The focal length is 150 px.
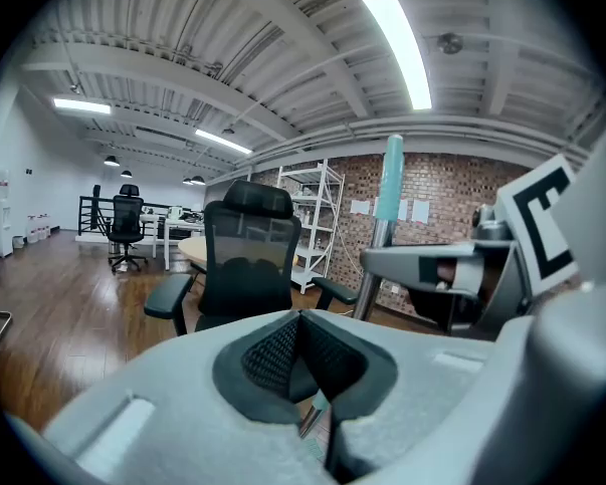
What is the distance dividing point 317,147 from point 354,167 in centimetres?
107.4

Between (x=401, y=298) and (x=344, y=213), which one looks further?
(x=344, y=213)

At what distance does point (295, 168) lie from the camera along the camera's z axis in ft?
10.86

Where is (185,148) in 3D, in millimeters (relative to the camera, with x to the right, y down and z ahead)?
(-3233, -2604, 3108)

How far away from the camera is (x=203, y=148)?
3522 millimetres

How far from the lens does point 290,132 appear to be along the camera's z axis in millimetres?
2698

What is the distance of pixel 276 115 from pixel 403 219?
112.96 inches

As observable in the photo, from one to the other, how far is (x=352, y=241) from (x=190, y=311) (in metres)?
2.37

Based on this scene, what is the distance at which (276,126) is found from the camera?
2.42 meters

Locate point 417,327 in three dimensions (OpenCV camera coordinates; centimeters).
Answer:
(154.3, 115.5, 161.1)

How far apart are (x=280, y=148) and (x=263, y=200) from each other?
9.957ft

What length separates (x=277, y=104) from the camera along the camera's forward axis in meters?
2.06

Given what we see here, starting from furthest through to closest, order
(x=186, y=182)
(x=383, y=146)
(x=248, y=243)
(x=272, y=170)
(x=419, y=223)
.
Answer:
1. (x=186, y=182)
2. (x=272, y=170)
3. (x=383, y=146)
4. (x=419, y=223)
5. (x=248, y=243)

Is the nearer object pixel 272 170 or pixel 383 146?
pixel 383 146

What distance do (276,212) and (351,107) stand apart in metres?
2.46

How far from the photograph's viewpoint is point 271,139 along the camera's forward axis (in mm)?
3253

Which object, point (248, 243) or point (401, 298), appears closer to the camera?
point (248, 243)

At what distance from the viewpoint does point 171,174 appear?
419.8 cm

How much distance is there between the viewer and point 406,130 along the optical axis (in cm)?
156.6

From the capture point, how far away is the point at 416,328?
1589 millimetres

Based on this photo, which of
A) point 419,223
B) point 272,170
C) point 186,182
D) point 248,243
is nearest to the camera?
point 248,243

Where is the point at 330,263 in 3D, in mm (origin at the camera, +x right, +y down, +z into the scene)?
(482, 376, 2654)

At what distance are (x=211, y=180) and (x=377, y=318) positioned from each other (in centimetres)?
672.8
